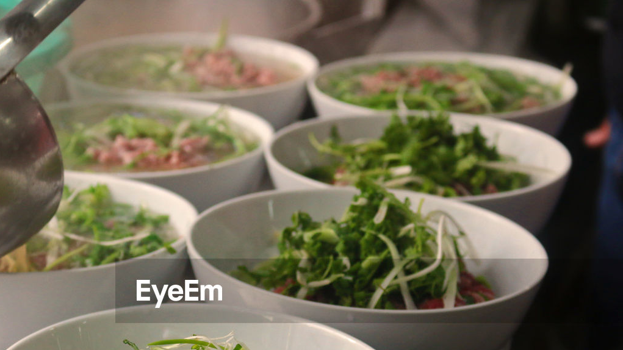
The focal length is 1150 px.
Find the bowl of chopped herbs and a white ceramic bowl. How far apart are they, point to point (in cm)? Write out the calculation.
Bowl of chopped herbs: pixel (379, 271), depth ≈ 63.8 cm
White ceramic bowl: pixel (381, 328), depth ≈ 57.8 cm
Difference in the image plane ≈ 3.0 cm
Depth difference = 63.8 - 57.8 = 6.0 cm
Straight-line distance = sqrt(difference in the image plane^2 + depth difference^2) = sqrt(3.0^2 + 6.0^2) = 6.7 cm
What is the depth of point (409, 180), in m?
0.759
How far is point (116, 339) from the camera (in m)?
0.577
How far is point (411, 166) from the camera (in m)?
0.780
